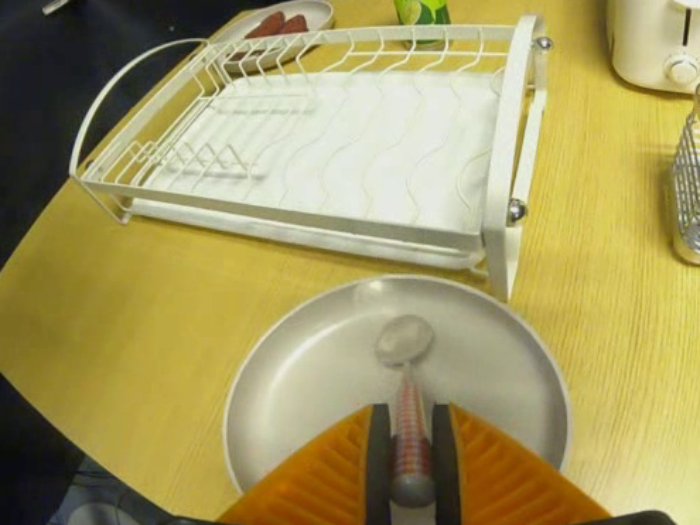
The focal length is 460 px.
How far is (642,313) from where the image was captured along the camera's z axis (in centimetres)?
23.9

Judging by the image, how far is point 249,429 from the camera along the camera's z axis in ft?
0.846

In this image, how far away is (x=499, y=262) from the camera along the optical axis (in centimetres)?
23.0

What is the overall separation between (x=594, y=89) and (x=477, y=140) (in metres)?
0.147

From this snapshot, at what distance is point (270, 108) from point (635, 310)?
0.425m

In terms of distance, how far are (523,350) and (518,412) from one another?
3.8 cm

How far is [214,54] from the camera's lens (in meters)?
0.510

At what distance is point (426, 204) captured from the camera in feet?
1.100

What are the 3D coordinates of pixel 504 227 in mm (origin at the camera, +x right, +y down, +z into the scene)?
(72, -19, 209)

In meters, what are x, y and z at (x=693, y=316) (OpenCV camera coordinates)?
(0.205, 0.042, 0.223)

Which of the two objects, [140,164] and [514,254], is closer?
[514,254]

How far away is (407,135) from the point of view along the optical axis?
0.386 metres

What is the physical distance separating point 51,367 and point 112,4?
2.855 feet

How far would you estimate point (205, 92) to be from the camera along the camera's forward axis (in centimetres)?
56.0

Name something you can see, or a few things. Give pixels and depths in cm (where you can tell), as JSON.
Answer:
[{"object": "toaster", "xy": [673, 7], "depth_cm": 25.2}, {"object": "spoon", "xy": [409, 396]}, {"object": "plate", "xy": [292, 382], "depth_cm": 27.6}]

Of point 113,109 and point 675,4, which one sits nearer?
point 675,4

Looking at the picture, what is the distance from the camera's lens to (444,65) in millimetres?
442

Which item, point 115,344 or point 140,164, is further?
point 140,164
